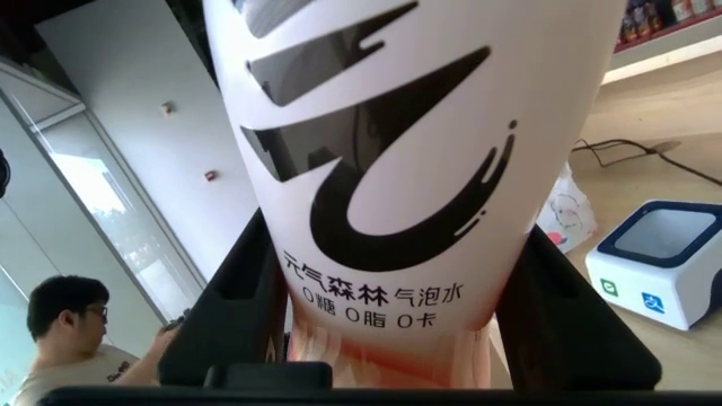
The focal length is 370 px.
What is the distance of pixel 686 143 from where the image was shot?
0.64m

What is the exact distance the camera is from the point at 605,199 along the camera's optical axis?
24.04 inches

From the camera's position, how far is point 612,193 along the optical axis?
0.62m

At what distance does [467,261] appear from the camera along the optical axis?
0.07 metres

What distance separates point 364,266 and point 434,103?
0.03m

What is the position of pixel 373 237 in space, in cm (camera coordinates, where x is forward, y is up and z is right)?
(6.5, -0.6, 0.3)

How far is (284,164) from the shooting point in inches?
2.42

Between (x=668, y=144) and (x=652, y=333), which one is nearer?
(x=652, y=333)

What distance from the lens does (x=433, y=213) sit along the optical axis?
0.203ft

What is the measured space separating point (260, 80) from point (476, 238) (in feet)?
0.15

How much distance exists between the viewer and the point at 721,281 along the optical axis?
1.074ft

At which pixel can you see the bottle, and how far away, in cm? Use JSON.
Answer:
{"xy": [394, 169], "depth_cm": 5.7}

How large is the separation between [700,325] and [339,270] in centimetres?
41.2

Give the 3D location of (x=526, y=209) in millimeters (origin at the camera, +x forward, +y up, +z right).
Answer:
(69, -1, 31)

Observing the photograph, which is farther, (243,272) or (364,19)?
(243,272)

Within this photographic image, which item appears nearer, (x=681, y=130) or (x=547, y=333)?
(x=547, y=333)

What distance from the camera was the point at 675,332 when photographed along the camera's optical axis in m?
0.33

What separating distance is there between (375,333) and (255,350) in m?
0.03
